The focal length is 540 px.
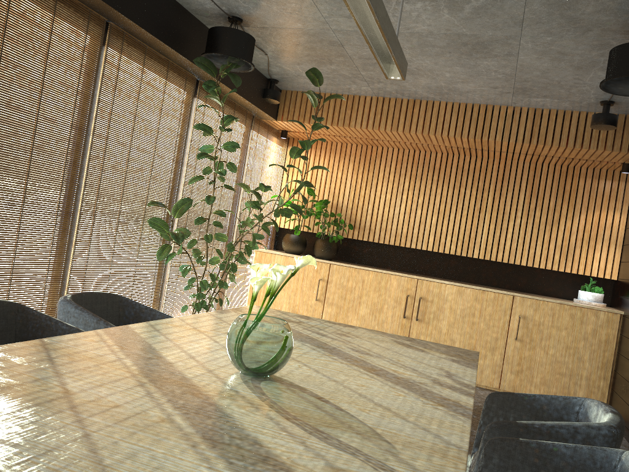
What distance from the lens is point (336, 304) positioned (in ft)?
25.0

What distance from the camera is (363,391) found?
2.36m

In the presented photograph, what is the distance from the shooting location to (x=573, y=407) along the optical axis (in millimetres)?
3003

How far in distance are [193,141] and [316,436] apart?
15.9ft

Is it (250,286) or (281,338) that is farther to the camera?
(250,286)

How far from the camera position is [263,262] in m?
7.99

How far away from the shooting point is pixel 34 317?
3061mm

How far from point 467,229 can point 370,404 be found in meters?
5.91

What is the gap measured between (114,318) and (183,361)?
1.75 meters

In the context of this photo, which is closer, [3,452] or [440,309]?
[3,452]

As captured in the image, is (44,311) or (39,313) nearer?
(39,313)

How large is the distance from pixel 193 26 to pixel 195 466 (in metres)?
4.79

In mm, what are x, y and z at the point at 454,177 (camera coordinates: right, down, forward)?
(2012, -841, 7810)

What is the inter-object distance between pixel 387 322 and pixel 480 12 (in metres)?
4.29

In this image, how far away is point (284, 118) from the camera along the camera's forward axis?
293 inches

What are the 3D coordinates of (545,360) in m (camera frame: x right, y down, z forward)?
(2.86, 1.54, 6.77)

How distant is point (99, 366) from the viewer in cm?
210

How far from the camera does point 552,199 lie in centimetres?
740

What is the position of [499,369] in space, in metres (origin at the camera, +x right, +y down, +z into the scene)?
(2.35, 1.70, 6.92)

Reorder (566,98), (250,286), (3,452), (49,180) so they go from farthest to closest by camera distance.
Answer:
(250,286)
(566,98)
(49,180)
(3,452)

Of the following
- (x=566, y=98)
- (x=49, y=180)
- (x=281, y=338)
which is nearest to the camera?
(x=281, y=338)

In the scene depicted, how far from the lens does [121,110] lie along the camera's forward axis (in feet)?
16.0

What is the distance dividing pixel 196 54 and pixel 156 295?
99.4 inches
